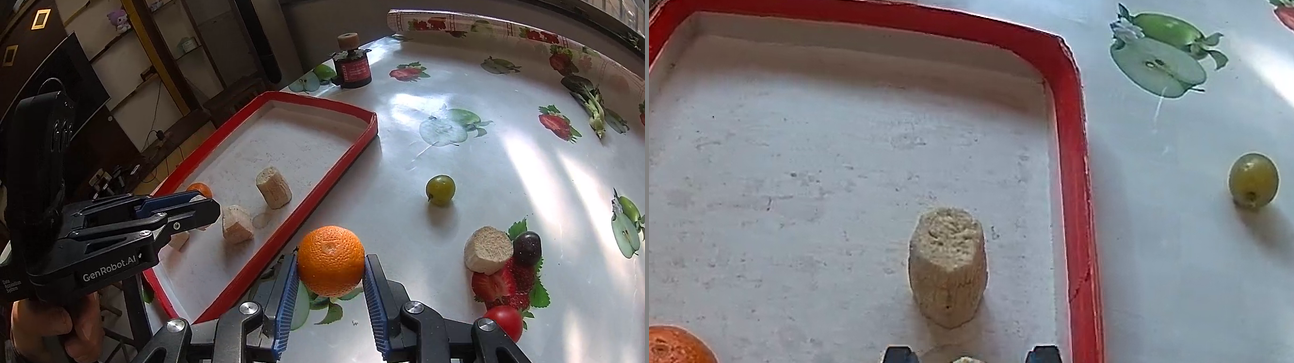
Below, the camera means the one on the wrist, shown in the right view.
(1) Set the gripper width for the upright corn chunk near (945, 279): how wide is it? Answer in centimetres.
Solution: 2.6 centimetres
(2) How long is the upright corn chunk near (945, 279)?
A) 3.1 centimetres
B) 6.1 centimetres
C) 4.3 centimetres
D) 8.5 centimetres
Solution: C
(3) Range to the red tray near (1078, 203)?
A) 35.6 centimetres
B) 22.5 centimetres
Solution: B
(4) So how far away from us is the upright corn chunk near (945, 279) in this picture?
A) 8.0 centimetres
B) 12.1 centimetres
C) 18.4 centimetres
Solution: C
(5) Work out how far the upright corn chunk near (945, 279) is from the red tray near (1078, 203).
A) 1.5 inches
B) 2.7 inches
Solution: B
